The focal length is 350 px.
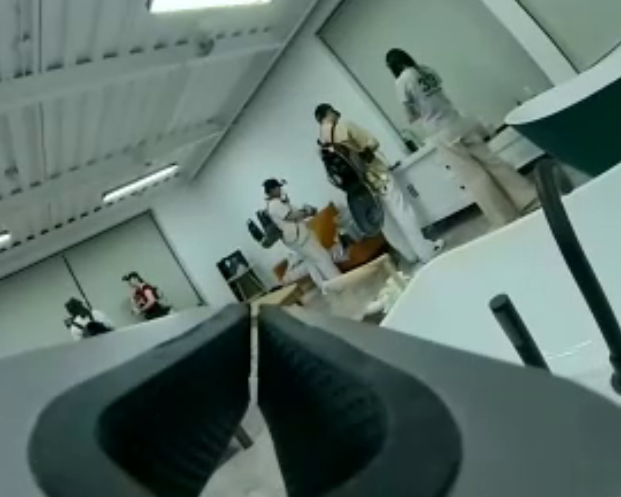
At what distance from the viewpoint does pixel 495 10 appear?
2407 mm

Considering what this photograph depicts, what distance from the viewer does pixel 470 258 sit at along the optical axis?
1.217 metres

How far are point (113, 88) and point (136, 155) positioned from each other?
4.958 ft

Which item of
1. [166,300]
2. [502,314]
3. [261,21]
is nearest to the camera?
[502,314]

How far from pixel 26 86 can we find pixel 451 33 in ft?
12.250

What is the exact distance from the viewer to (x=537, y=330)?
3.565 feet

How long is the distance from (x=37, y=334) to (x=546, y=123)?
5794mm

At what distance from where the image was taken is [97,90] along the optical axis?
2535 mm

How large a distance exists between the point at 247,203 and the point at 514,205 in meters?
3.745

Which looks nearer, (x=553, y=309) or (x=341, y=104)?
(x=553, y=309)

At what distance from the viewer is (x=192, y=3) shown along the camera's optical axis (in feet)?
6.015

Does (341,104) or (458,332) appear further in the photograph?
(341,104)

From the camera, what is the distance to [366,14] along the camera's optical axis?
10.299ft

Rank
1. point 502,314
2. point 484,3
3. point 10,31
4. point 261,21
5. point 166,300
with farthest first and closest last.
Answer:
point 166,300 > point 261,21 > point 484,3 > point 10,31 > point 502,314

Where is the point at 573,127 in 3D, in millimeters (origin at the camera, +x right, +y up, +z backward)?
(1355, 503, -1523)

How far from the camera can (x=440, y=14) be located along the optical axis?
2767 mm

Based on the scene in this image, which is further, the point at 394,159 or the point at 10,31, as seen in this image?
the point at 394,159

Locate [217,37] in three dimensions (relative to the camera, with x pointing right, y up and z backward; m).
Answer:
(-0.915, 2.088, -2.961)

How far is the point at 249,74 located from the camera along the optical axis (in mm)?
4140

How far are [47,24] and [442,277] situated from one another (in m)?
2.635

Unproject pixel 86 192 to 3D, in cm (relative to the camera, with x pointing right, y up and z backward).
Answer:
(-297.1, 59.7, -404.4)

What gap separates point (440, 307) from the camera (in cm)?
125.8

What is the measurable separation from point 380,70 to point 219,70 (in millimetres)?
1886
